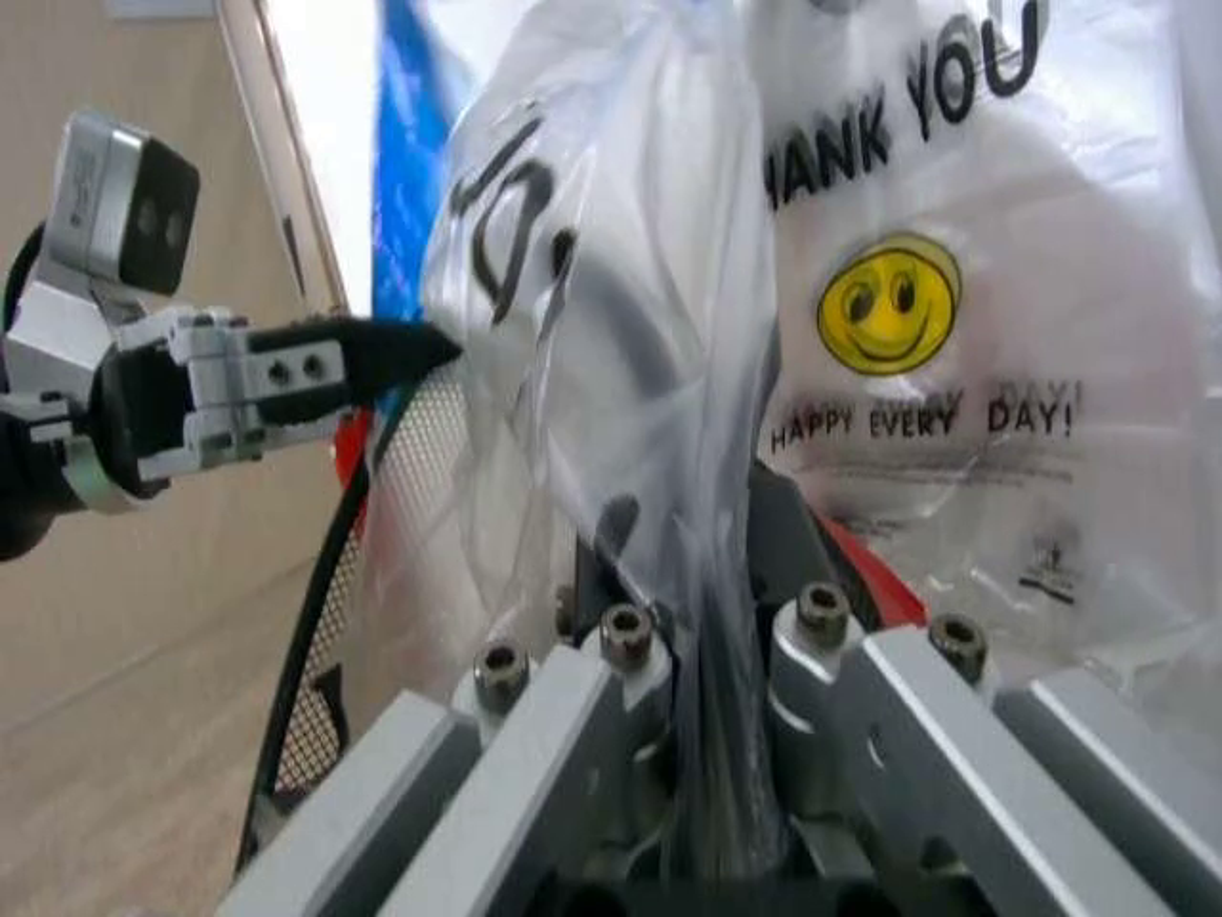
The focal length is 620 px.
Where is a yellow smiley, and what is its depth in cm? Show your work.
Location: (888, 306)
Opposite edges: (839, 360), (947, 252)
Apparent span = √((947 - 839)² + (360 - 252)²) = 153 px
Physical span ≈ 9.4 cm
Distance from the camera = focal length × physical span / apparent span = 620 × 9.4 / 153 = 38.1 cm
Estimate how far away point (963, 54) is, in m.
0.307
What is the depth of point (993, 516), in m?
0.362
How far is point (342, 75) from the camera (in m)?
0.788
